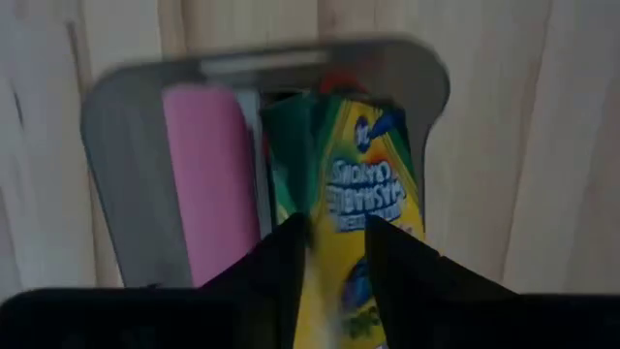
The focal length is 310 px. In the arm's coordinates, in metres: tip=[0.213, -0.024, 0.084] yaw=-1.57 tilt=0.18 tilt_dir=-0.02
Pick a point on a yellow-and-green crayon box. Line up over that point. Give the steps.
Yellow-and-green crayon box: at (372, 194)
Spot straight below the gripper: (339, 226)
Offset right in the image ≈ 0.013 m
Offset up in the image ≈ 0.011 m
Image right, in the arm's axes = (cos(yaw), sin(yaw)) = (cos(-1.57), sin(-1.57)) = (0.001, -1.000)
Image up, in the arm's axes = (-sin(yaw), cos(yaw)) = (1.000, 0.001)
Move = offset right × image right + offset up × image up = 0.013 × (0.001, -1.000) + 0.011 × (1.000, 0.001) = (0.011, -0.013) m
Goal = tip + move = (0.213, -0.024) + (0.011, -0.013) = (0.224, -0.037) m
Length of the move = √(0.011² + (-0.013)²) = 0.017 m
Lined up to begin with (within 0.02 m)? 0.017 < 0.02, so yes
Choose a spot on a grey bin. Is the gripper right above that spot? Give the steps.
Grey bin: at (127, 87)
Spot straight below the gripper: (339, 226)
Offset right in the image ≈ -0.122 m
Offset up in the image ≈ 0.059 m
Image right, in the arm's axes = (cos(yaw), sin(yaw)) = (cos(-1.57), sin(-1.57)) = (0.001, -1.000)
Image up, in the arm's axes = (-sin(yaw), cos(yaw)) = (1.000, 0.001)
Move = offset right × image right + offset up × image up = -0.122 × (0.001, -1.000) + 0.059 × (1.000, 0.001) = (0.059, 0.122) m
Goal = tip + move = (0.213, -0.024) + (0.059, 0.122) = (0.272, 0.098) m
Length of the move = √(0.059² + 0.122²) = 0.136 m
Lined up (within 0.02 m)? 0.136 ≥ 0.02, so no
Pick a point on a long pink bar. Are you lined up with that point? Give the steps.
Long pink bar: at (209, 184)
Spot straight below the gripper: (339, 226)
Offset right in the image ≈ -0.047 m
Offset up in the image ≈ 0.015 m
Image right, in the arm's axes = (cos(yaw), sin(yaw)) = (cos(-1.57), sin(-1.57)) = (0.001, -1.000)
Image up, in the arm's axes = (-sin(yaw), cos(yaw)) = (1.000, 0.001)
Move = offset right × image right + offset up × image up = -0.047 × (0.001, -1.000) + 0.015 × (1.000, 0.001) = (0.015, 0.047) m
Goal = tip + move = (0.213, -0.024) + (0.015, 0.047) = (0.228, 0.023) m
Length of the move = √(0.015² + 0.047²) = 0.049 m
Lined up (within 0.02 m)? 0.049 ≥ 0.02, so no
